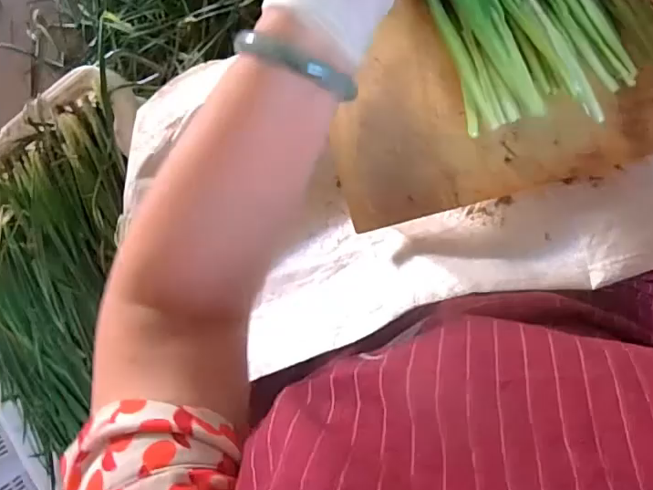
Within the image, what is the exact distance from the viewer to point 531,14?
10.66 inches

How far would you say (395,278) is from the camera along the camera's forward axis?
0.355 metres

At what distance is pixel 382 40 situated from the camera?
0.337 m

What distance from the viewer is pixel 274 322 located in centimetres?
40.2

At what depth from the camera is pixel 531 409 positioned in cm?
19.7

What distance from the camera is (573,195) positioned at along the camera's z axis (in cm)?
33.5

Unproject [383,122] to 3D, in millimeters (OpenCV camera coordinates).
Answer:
(35, -77, 344)

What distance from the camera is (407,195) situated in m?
0.347

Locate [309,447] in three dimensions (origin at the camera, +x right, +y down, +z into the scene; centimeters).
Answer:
(-0.8, 6.9, 18.3)

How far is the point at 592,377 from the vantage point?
0.665 ft

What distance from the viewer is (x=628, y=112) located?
298mm

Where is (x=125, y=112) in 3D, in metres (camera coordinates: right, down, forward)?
(-0.226, -0.135, 0.576)
